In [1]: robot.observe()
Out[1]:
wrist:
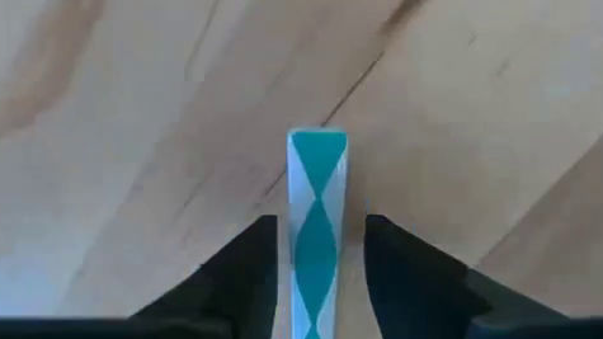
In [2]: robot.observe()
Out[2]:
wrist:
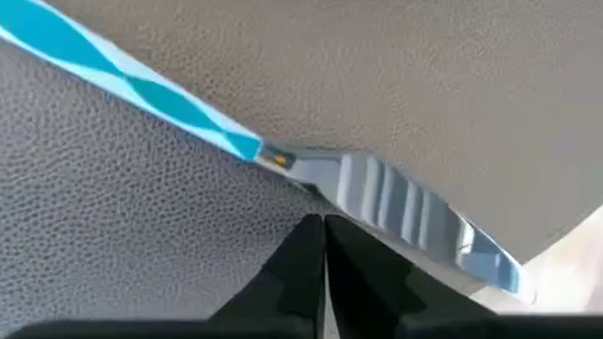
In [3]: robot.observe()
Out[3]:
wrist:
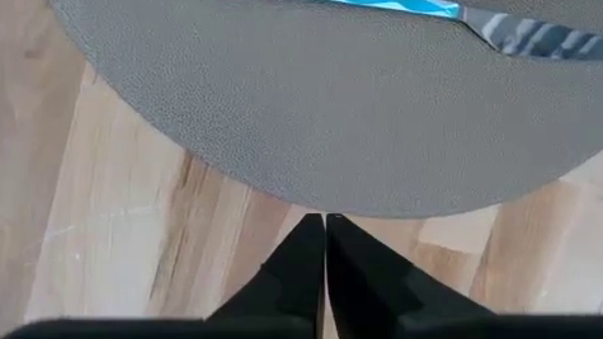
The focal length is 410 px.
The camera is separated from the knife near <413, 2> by 7.8 inches.
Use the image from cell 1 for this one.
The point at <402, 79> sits 3.9 inches from the camera.
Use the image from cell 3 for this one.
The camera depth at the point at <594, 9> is 8.6 inches.
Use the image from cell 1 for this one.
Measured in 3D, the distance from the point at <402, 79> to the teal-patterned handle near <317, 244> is 1.8 inches.
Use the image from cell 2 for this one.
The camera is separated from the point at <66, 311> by 3.8 inches.
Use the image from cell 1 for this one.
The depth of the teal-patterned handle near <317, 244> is 4.1 inches.
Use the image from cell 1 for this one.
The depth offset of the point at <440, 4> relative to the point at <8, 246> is -1.3 inches.
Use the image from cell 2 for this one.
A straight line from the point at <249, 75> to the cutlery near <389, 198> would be 2.0 inches long.
